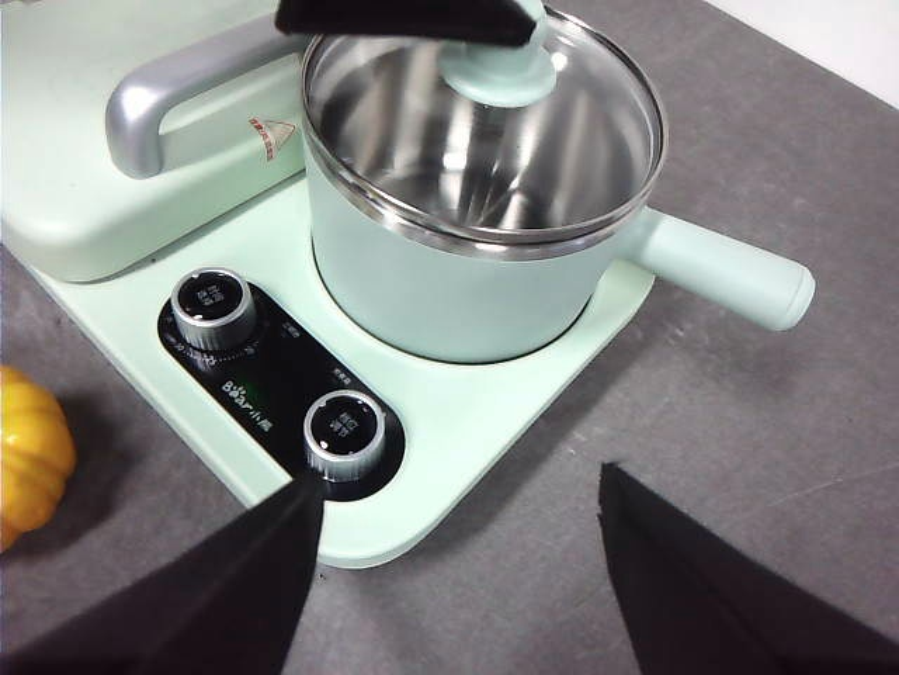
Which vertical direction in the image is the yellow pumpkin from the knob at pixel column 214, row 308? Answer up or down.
Down.
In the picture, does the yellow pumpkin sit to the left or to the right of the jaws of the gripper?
Left.
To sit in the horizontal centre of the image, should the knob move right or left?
Right.
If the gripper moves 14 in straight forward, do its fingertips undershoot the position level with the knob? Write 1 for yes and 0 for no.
0
